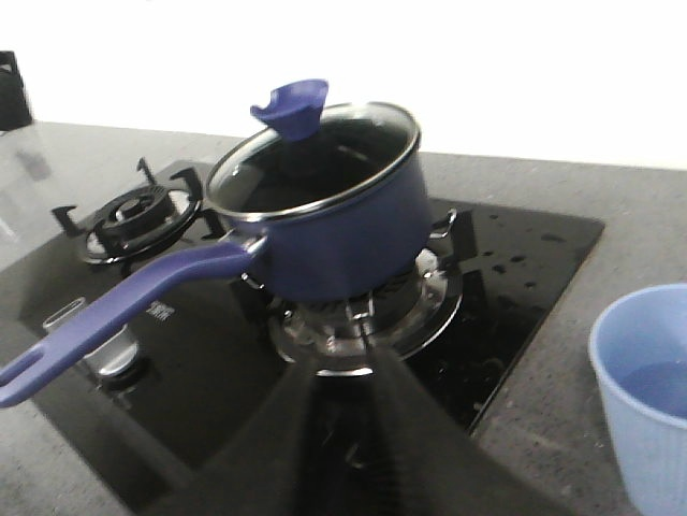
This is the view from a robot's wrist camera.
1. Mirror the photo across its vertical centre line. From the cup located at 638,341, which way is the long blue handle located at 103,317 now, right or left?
right
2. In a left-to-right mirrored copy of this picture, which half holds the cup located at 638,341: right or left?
left
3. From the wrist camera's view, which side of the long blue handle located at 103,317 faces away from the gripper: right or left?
left
